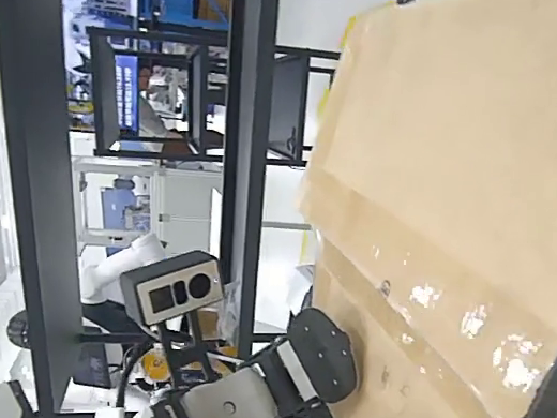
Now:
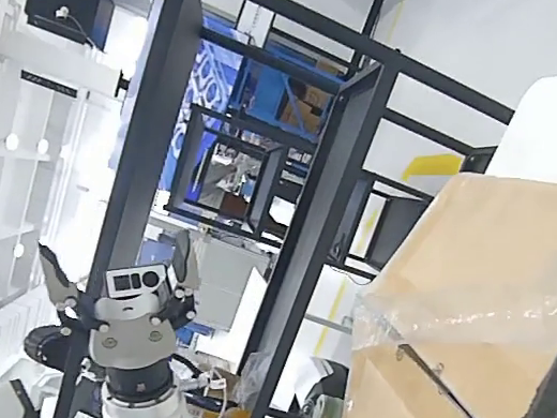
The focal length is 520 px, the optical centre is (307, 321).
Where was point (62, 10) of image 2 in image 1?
out of view
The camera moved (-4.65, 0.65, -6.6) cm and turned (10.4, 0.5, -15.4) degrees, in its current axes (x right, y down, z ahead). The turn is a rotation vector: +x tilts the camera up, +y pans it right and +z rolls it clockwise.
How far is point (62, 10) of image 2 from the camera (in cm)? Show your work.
In image 1: out of view, so can't triangulate
Depth by eye ≈ 300.3 cm
